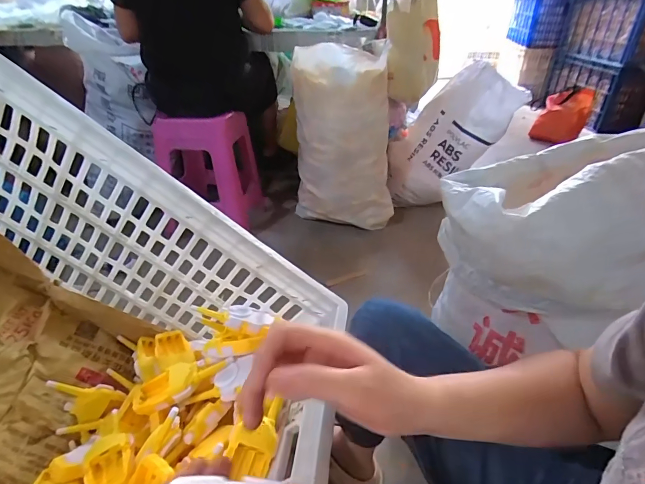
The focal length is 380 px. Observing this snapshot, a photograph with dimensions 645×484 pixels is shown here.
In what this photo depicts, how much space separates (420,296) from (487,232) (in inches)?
34.23

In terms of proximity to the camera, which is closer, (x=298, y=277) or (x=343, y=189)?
(x=298, y=277)

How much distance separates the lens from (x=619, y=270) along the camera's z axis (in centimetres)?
50.2

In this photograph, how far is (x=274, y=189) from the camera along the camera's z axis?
177.3 cm

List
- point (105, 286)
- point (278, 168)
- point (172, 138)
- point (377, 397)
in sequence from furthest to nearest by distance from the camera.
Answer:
point (278, 168), point (172, 138), point (105, 286), point (377, 397)

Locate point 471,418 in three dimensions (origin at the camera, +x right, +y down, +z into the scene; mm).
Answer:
(114, 134, 290)

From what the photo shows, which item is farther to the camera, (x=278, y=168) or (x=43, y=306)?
(x=278, y=168)

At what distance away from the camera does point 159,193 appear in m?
0.627

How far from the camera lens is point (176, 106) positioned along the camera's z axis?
161.8cm

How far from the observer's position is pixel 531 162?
604 millimetres

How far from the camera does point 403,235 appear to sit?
5.101 ft

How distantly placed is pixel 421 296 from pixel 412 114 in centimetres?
112.5

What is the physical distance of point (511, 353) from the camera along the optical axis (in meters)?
0.600

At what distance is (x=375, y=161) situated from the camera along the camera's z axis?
1365mm

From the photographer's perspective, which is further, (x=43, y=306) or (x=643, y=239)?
(x=43, y=306)

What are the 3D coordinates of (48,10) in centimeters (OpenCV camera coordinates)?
(-123.8, -104.1, 170.8)

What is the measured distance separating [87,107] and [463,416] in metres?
1.744

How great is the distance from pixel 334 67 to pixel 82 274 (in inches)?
38.35

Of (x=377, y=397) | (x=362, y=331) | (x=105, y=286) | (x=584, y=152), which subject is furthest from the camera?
(x=105, y=286)

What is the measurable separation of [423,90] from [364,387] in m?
1.637

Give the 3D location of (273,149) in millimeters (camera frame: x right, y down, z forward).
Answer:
(-222, -419, 1730)

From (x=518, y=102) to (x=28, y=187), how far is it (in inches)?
61.30

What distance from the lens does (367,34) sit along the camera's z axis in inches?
58.39
